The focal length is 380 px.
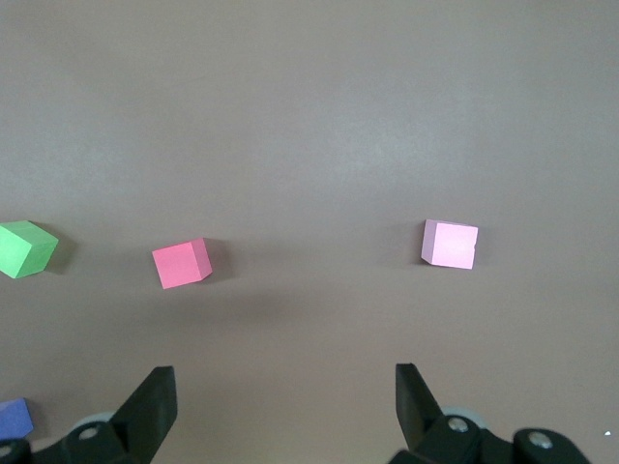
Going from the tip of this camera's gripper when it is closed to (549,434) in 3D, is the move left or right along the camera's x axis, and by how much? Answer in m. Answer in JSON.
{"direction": "right", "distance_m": 0.073}

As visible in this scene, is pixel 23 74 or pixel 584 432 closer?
pixel 23 74

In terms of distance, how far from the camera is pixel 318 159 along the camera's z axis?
583 millimetres

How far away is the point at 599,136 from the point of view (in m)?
0.567

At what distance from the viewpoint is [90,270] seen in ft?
2.016

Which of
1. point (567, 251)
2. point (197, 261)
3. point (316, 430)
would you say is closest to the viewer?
point (197, 261)

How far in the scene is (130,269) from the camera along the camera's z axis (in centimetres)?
61.3

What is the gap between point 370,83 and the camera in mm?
567

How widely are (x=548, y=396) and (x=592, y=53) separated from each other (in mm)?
547

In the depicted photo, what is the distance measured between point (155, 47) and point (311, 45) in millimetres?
240

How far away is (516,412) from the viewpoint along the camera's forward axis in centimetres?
62.6

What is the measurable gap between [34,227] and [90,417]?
0.339m

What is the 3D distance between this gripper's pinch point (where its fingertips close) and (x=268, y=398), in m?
0.525

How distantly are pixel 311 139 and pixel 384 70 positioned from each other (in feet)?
0.495

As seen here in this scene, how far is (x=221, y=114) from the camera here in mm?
578

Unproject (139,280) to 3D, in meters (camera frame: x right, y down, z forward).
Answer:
(-0.284, 0.078, 0.615)

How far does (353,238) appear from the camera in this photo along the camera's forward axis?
59.7 centimetres

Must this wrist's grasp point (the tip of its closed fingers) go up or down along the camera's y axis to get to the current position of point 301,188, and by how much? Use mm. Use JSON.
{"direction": "up", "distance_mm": 131}

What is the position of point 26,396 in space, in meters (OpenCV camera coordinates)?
(-0.494, 0.283, 0.643)

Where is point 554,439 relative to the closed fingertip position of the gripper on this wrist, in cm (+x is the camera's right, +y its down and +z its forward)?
(7.3, -0.7, -6.9)

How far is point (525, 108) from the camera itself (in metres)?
0.565

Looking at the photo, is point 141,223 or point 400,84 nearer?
point 400,84

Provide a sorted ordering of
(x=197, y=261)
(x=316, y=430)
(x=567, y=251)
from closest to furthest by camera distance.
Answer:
1. (x=197, y=261)
2. (x=567, y=251)
3. (x=316, y=430)

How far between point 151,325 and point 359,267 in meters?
0.359

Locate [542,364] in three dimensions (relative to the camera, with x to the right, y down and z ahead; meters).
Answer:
(0.382, 0.218, 0.615)

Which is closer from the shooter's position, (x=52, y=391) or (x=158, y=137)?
(x=158, y=137)

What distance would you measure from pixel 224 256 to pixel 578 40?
63.0 centimetres
